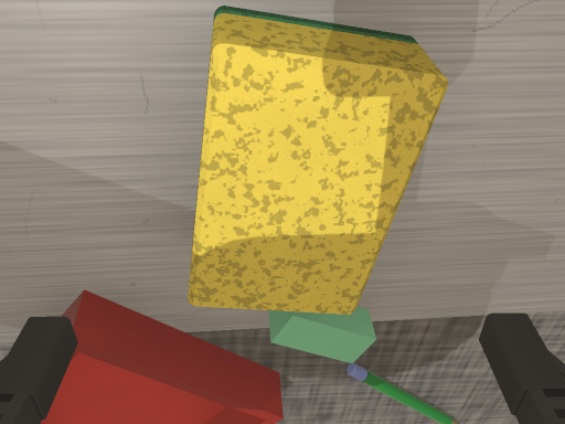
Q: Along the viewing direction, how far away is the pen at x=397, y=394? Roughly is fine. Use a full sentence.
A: The distance between the lens and the pen at x=397, y=394 is 29 cm.
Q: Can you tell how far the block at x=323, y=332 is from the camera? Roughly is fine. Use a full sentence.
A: From the lens, the block at x=323, y=332 is about 22 cm away.
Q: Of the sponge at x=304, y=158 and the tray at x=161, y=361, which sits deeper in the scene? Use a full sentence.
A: Looking at the sponge at x=304, y=158 and the tray at x=161, y=361, the one further back is the tray.
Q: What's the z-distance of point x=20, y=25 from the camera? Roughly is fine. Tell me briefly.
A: Measured from the camera, point x=20, y=25 is 15 cm away.
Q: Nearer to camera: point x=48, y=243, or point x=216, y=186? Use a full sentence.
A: Between point x=48, y=243 and point x=216, y=186, the one more in the foreground is point x=216, y=186.
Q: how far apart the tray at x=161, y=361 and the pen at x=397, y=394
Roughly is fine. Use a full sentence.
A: The pen at x=397, y=394 lies at a distance from the tray at x=161, y=361 of about 14 cm.
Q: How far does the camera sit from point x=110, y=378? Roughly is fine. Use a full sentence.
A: Seen from the camera, point x=110, y=378 lies at a depth of 26 cm.
